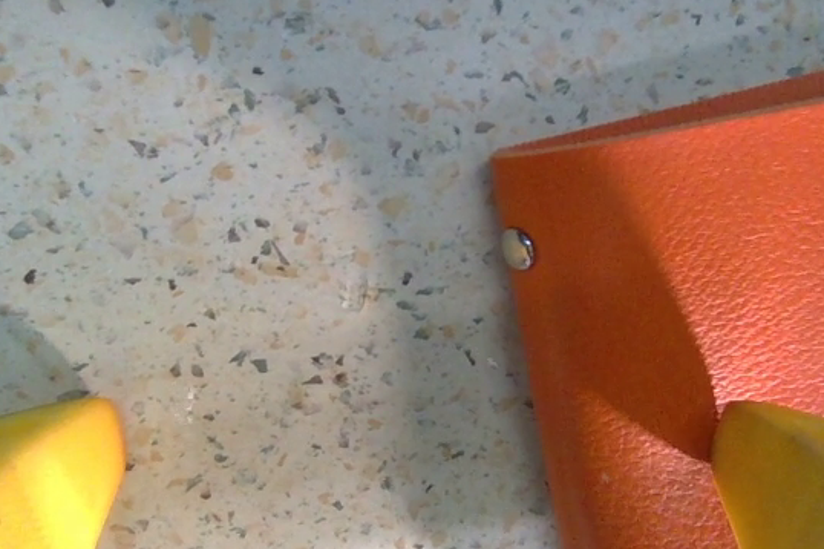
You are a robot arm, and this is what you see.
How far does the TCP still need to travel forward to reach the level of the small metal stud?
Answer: The fingertips would draw even with the small metal stud after a forward move of 10 millimeters.
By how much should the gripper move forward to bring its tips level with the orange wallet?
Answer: The forward offset of the orange wallet from the gripper's fingertips along the tool axis is 6 millimeters.
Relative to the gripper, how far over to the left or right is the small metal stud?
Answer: Relative to the jaws, the side-to-side position of the small metal stud is 15 millimeters to the right.
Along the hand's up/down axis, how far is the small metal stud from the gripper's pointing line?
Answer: The vertical component of the small metal stud's offset from the gripper axis, in the wrist image, is 28 millimeters up.
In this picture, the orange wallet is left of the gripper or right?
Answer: To bring the tool in line with the orange wallet, nudge it right.
